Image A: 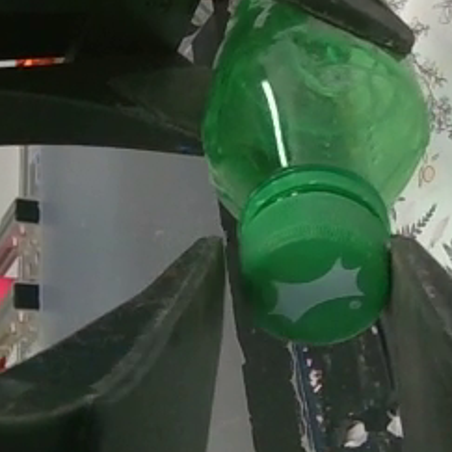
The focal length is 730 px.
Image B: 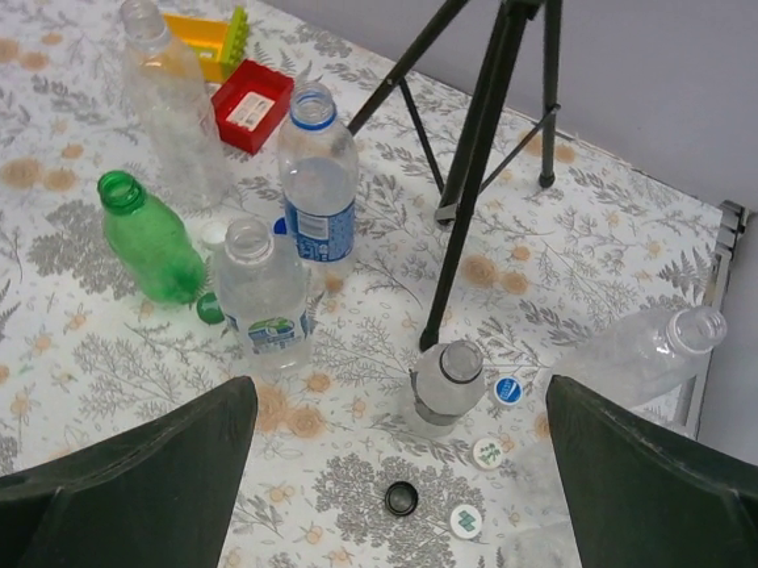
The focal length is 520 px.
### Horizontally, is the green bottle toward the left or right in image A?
right

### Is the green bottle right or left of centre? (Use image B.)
left

